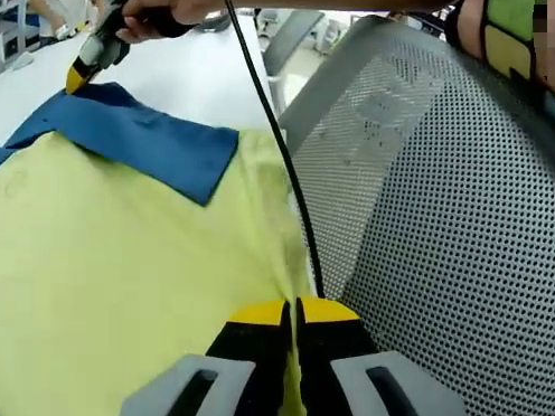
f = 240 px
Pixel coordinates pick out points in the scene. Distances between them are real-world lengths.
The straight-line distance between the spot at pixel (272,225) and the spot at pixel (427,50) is 20 centimetres.
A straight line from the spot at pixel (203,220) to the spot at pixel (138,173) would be 7 centimetres long.
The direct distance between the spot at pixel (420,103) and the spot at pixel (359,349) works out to 17 centimetres.
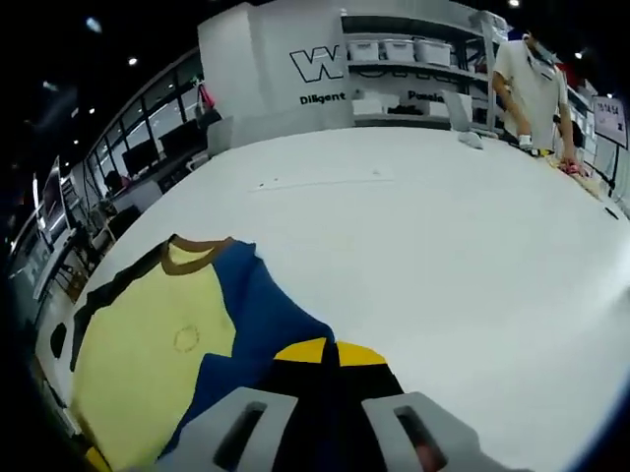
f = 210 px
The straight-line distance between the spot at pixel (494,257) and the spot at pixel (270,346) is 24 centimetres.
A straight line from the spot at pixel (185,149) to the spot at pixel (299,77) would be 165 centimetres long.
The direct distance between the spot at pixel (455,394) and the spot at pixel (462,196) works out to 29 centimetres.
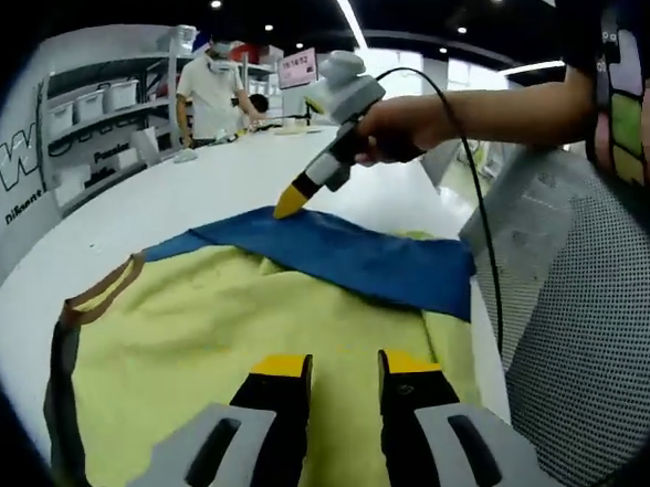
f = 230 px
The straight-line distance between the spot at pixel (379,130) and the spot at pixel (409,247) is 12 centimetres.
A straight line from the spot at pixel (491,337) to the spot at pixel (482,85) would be 639 centimetres long.
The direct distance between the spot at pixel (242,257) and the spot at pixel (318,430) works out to 18 centimetres.
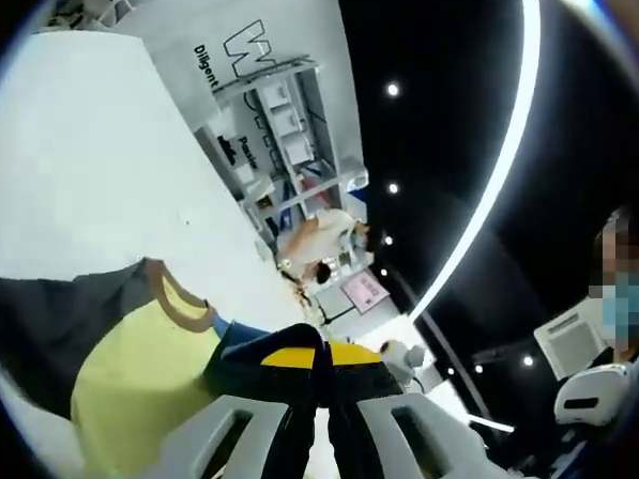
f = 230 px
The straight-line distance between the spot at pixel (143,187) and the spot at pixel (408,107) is 289 centimetres.
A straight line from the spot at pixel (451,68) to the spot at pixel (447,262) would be 237 centimetres long.
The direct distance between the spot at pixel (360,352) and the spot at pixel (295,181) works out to 256 centimetres.
